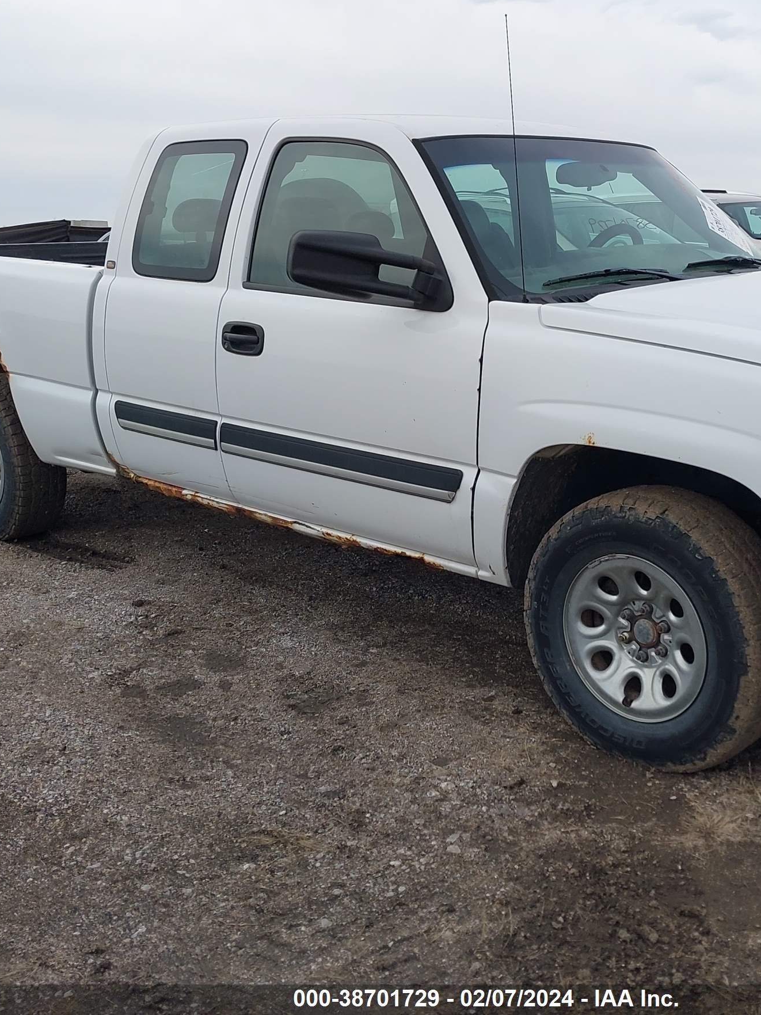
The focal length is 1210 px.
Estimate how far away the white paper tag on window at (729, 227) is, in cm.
477.7
